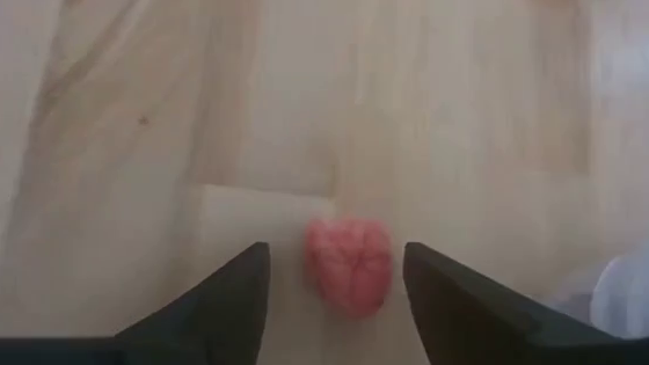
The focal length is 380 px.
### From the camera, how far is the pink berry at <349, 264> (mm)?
109 millimetres

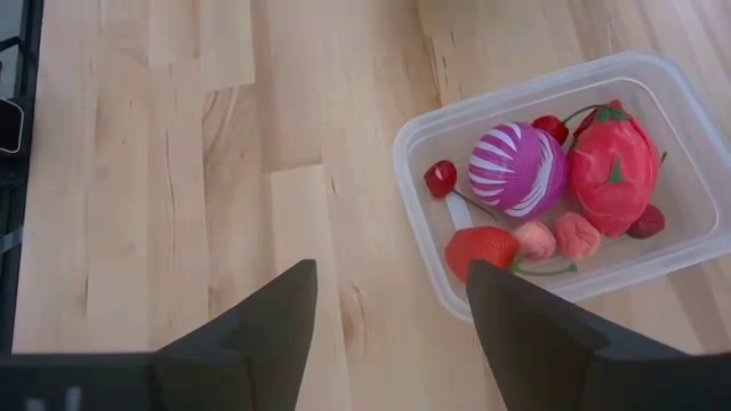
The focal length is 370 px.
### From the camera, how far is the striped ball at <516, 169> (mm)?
212 millimetres

